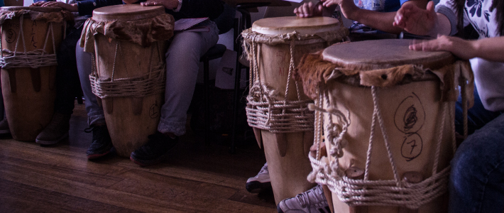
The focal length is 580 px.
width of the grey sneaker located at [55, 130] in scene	0.3 feet.
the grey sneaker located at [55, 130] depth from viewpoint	9.1 feet.
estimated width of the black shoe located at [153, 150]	0.4 feet.
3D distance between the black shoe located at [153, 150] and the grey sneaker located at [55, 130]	2.0 feet.
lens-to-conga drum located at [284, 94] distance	6.3 feet.
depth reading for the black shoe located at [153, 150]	8.2 feet.
